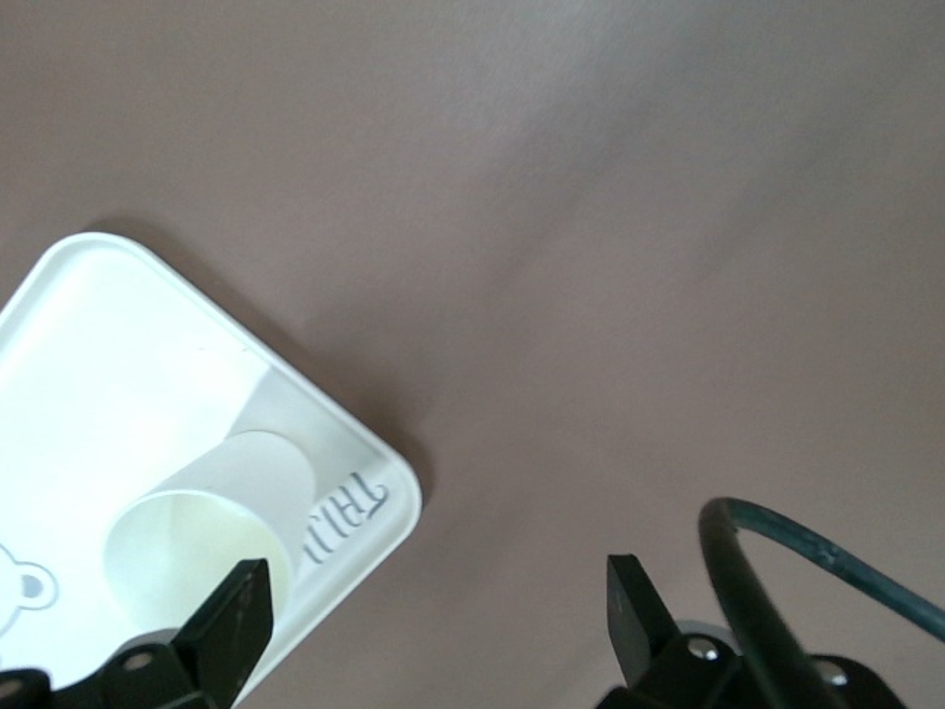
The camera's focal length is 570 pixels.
How far away does the cup sit from the point where this was shot?
Options: 21.9 cm | 38.1 cm
21.9 cm
Work out how far the bear-print tray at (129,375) is from the camera's viewpoint.
Options: 28.7 cm | 19.2 cm | 43.1 cm | 64.7 cm
28.7 cm
alignment move for the bear-print tray?
Options: 16.4 cm right; 3.5 cm up | 16.4 cm left; 3.5 cm down | 16.4 cm right; 3.5 cm down | 16.4 cm left; 3.5 cm up
16.4 cm left; 3.5 cm up
The cup, left or right of the fingertips, and how much?
Options: 8.0 cm left | 8.0 cm right
8.0 cm left
